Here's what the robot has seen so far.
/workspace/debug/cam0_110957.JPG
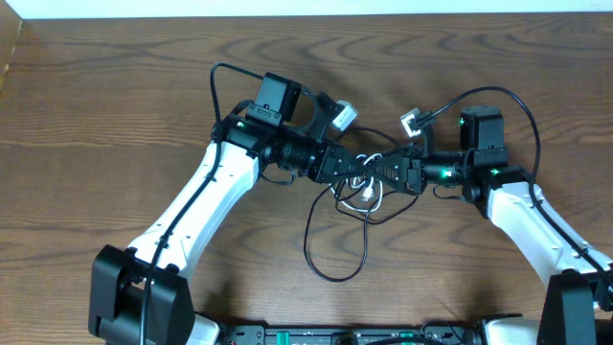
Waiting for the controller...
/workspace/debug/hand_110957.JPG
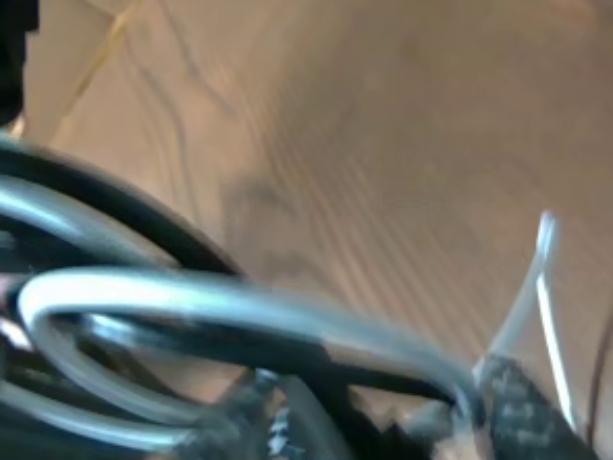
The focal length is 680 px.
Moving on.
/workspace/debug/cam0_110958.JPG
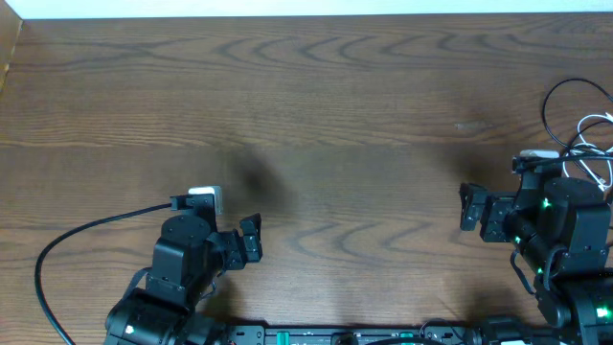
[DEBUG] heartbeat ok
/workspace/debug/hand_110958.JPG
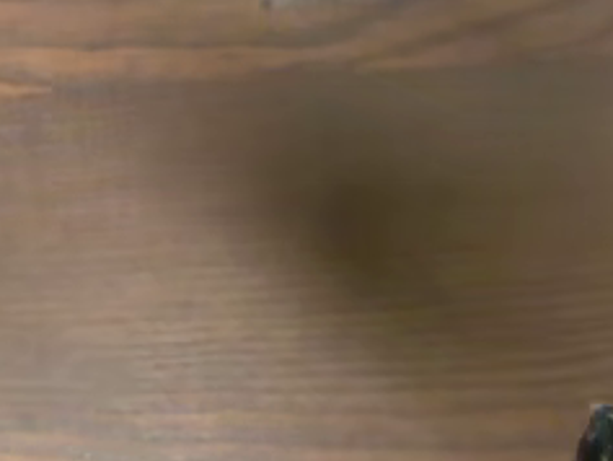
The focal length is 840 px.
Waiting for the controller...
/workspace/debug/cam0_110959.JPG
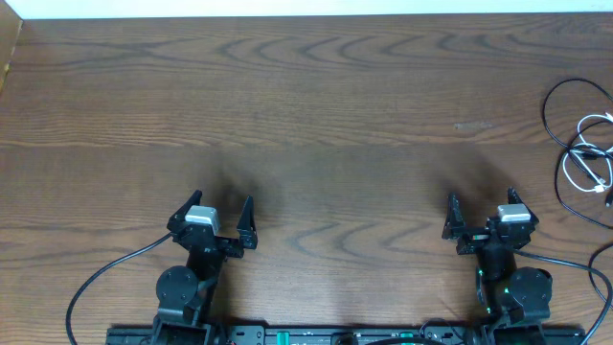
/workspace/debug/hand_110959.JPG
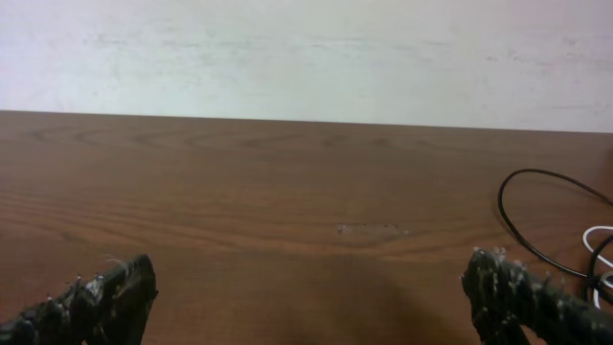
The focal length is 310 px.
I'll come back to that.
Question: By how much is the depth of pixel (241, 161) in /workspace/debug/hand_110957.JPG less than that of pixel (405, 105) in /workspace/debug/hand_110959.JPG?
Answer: 88 mm

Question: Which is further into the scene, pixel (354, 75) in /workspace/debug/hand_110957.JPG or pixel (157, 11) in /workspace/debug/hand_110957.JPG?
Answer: Pixel (157, 11) in /workspace/debug/hand_110957.JPG

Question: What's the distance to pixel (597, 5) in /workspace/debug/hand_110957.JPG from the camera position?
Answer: 291 mm

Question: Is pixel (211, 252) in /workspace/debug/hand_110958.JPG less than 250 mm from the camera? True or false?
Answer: False

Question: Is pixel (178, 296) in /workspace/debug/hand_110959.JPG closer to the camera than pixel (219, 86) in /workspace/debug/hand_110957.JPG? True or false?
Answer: True

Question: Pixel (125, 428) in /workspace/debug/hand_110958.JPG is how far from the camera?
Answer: 330 mm

